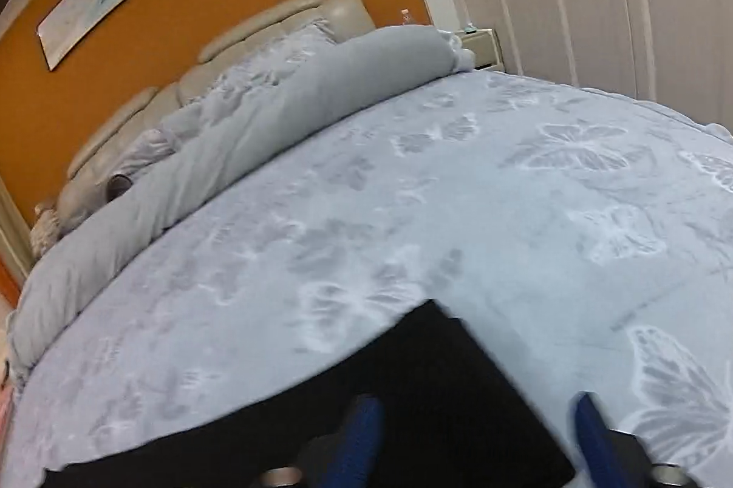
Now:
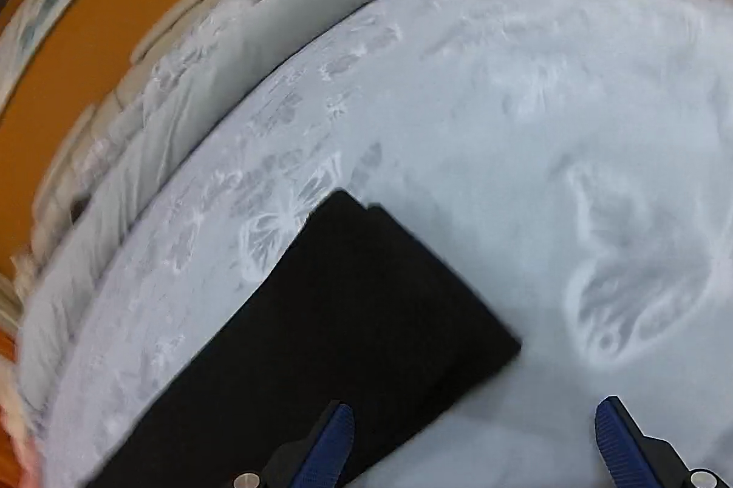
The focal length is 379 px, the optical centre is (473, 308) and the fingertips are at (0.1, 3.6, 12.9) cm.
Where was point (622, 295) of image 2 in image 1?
[659, 442]
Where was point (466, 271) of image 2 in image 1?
[536, 399]
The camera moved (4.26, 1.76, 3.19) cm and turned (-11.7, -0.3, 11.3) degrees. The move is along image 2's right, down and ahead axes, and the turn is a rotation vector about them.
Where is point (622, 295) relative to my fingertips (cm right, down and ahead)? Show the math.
Same point in image 1: (659, 442)
Lens distortion: too large to triangulate
Depth ≈ 13.4 cm
Right of the camera ≈ 5.6 cm
Down from the camera ≈ -0.5 cm
Offset = (right, down, depth) − fingertips = (5.6, -0.5, 13.4) − (0.1, 3.6, 12.9) = (5.5, -4.1, 0.5) cm
Is that point where the fingertips would close? no
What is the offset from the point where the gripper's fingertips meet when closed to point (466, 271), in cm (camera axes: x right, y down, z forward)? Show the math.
Same point in image 1: (536, 399)
Lens distortion: small
Without the rotation = (536, 399) rotated by (11.7, 0.3, -11.3) degrees = (545, 307)
Disparity in x = 545 − 466 = 79 px
Pixels from centre = 545 − 473 = 72 px
Depth = (focal length × move right − pixels from centre × move ahead) / disparity = (379 × 4.26 − 72 × 3.19) / 79 = (1614.54 − 229.68) / 79 = 1384.86 / 79 = 17.5 cm
Right of the camera = (x − centre x) × depth / focal length = (466 − 473) × 17.5 / 379 = -0.3 cm
Down from the camera = (y − centre y) × depth / focal length = (271 − 308) × 17.5 / 379 = -1.7 cm
Offset = (right, down, depth) − fingertips = (-0.3, -1.7, 17.5) − (0.1, 3.6, 12.9) = (-0.4, -5.3, 4.6) cm
Is that point where the fingertips would close? no
